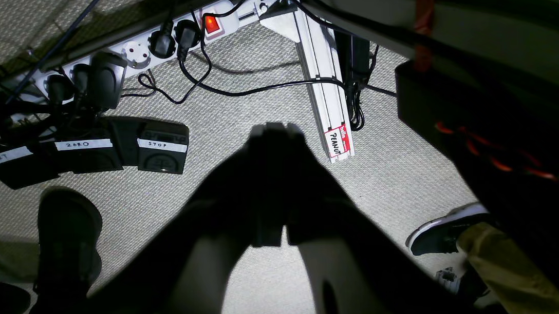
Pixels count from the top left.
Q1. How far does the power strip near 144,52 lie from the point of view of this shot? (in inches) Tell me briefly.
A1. The camera sees the power strip near 144,52 at a depth of 14.9 inches.

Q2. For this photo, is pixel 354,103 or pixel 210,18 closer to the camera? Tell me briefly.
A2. In the comparison between pixel 354,103 and pixel 210,18, the closer to the camera is pixel 210,18.

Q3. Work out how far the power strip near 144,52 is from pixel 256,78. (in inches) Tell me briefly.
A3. From the power strip near 144,52 to pixel 256,78 it is 8.0 inches.

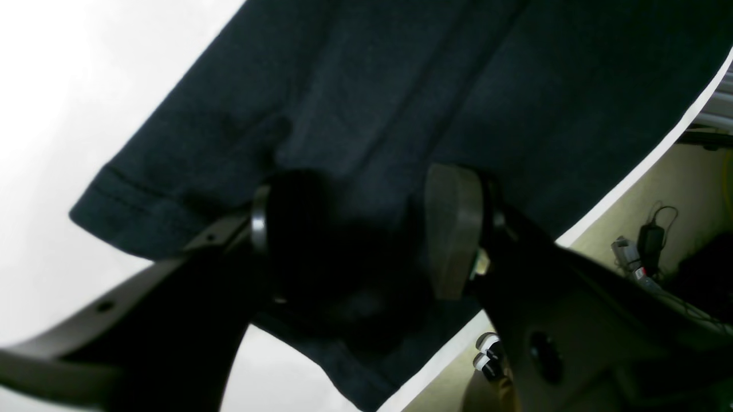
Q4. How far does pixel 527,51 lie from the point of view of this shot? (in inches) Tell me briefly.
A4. The camera sees pixel 527,51 at a depth of 4.7 inches.

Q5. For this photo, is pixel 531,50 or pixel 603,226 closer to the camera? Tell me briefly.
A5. In the comparison between pixel 531,50 and pixel 603,226, the closer to the camera is pixel 531,50.

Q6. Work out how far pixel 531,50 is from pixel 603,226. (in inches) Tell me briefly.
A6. From pixel 531,50 to pixel 603,226 it is 51.0 inches.

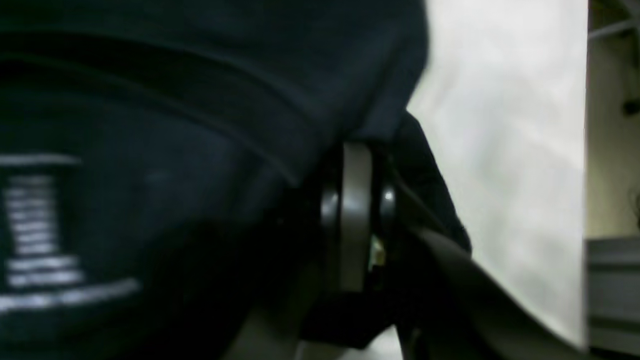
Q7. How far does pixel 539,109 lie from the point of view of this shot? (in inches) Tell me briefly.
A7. The camera sees pixel 539,109 at a depth of 6.7 inches.

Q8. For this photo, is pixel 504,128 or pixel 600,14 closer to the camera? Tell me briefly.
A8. In the comparison between pixel 504,128 and pixel 600,14, the closer to the camera is pixel 504,128.

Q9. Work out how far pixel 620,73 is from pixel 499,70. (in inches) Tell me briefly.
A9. From pixel 620,73 to pixel 499,70 it is 55.6 inches.

